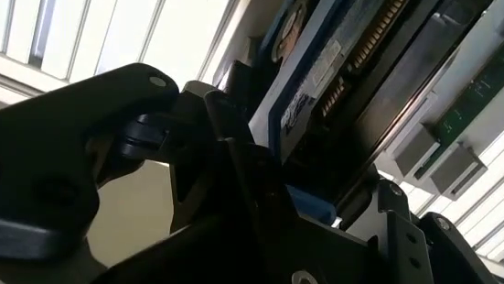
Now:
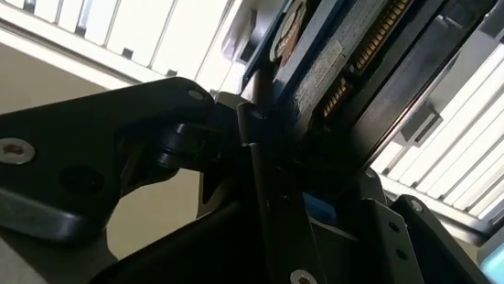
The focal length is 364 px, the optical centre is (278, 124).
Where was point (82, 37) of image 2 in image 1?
[38, 69]
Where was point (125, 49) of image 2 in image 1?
hidden
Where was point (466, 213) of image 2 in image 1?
[503, 264]
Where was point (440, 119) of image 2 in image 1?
[483, 168]
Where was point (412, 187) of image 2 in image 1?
hidden
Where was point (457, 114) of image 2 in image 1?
[498, 157]
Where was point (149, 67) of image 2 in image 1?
hidden
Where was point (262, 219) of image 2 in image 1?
on the gripper
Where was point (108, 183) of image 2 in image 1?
on the gripper
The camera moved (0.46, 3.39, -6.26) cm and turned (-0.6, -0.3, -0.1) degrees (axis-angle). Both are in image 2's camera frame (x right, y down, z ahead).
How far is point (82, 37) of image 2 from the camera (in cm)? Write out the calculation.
In image 1: (38, 69)
Lens distortion: small
With the camera's turn undone = (38, 69) rotated by (0.6, 0.3, 0.1) degrees = (40, 65)
Shift in x = 40 − 82 = -42 px
Pixels from centre = 40 − 278 = -238 px
Depth = (focal length × move right − pixels from centre × move ahead) ÷ shift = (364 × 0.46 − (-238) × (-6.26)) ÷ (-42) = (167.44 − 1489.88) ÷ (-42) = -1322.44 ÷ (-42) = 31.5 cm
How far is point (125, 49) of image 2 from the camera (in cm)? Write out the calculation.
In image 1: hidden, so can't triangulate
Estimated depth ≈ 32.4 cm
